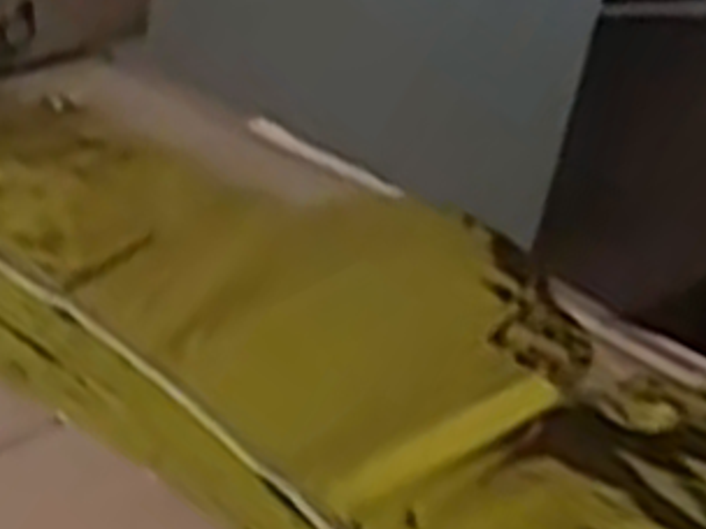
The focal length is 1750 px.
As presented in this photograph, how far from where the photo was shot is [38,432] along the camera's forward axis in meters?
0.57

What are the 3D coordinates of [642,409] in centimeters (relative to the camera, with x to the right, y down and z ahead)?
(10.4, 5.3, 66.5)

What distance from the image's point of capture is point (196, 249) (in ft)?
2.51

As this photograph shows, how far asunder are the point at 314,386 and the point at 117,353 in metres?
0.15

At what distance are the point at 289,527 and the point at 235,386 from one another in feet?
0.71

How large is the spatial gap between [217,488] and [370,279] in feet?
0.62

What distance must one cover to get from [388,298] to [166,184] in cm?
11.2

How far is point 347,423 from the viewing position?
73.7 centimetres

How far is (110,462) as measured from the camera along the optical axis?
56.4 centimetres

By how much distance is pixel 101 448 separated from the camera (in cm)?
56.8

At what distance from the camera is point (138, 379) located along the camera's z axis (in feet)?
1.97

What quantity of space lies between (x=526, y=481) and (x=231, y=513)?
0.10 meters

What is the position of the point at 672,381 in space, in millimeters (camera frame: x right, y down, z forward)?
(118, 44, 681)

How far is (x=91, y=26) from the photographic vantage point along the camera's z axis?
0.82 metres

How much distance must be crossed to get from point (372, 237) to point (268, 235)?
0.153 feet

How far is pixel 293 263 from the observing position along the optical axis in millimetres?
751

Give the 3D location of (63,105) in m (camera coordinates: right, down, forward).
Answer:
(-0.131, -0.073, 0.788)

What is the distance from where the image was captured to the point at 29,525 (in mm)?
525
